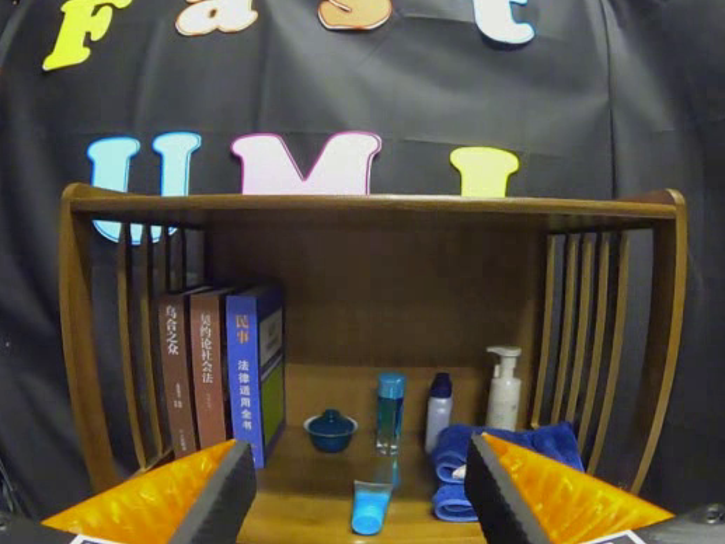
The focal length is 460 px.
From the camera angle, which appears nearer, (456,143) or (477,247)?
(477,247)

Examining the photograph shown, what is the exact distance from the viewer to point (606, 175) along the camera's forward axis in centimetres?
98.3

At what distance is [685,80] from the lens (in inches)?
31.51

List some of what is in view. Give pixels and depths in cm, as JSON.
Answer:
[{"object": "tabletop", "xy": [306, 508], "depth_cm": 46.8}, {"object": "folded towel", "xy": [452, 466], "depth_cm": 46.0}, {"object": "blue tube", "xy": [372, 505], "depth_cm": 45.5}]

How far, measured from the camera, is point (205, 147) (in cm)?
101.5

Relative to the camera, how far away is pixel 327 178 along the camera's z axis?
3.283 ft

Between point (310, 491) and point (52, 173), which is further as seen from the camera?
point (52, 173)

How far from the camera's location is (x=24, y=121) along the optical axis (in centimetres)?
101.7

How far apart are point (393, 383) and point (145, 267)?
0.368 m

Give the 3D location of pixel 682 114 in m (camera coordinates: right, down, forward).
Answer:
(0.762, -0.424, 0.836)

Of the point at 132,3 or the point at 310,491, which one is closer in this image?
the point at 310,491

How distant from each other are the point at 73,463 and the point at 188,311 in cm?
108.1

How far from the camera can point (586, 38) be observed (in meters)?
0.973

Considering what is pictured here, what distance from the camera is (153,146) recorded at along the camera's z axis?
1.019 m

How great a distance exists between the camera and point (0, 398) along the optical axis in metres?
1.062

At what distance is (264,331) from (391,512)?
0.305 meters

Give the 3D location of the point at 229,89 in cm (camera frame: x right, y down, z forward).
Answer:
(-32.5, -51.1, 100.6)

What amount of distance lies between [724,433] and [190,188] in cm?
136.0
